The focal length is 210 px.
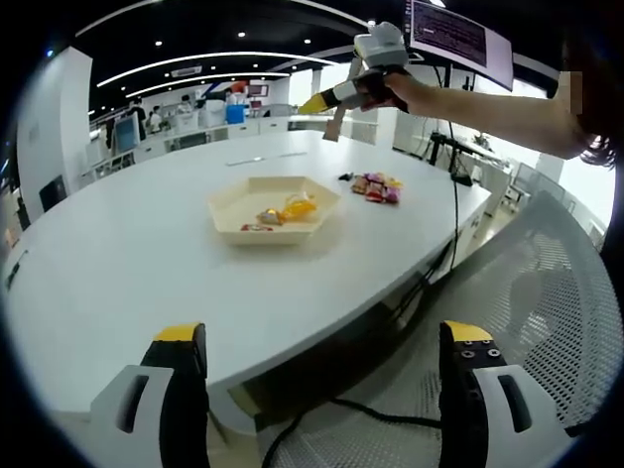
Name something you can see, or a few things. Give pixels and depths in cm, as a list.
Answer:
- large white table [146, 253]: 24.5 cm

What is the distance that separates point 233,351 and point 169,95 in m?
8.495

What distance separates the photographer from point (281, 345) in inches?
6.29

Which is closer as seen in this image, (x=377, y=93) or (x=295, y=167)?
(x=377, y=93)

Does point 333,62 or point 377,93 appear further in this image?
point 333,62

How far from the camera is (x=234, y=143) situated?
925mm

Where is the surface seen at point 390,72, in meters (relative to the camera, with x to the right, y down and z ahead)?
(0.106, -0.226, 0.213)

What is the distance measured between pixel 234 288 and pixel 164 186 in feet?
1.490

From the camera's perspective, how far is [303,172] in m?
0.535

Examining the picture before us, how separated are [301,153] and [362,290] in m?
0.620

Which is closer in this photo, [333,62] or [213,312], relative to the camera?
[213,312]

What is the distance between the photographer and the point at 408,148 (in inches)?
178.68

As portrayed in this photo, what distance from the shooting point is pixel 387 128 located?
407.4 cm

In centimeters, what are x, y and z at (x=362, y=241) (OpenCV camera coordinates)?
(7.1, 1.0, 28.9)

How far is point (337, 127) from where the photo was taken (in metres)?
0.291

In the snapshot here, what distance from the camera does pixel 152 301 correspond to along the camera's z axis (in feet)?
0.584

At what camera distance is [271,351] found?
15.4cm

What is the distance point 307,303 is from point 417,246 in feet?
0.616
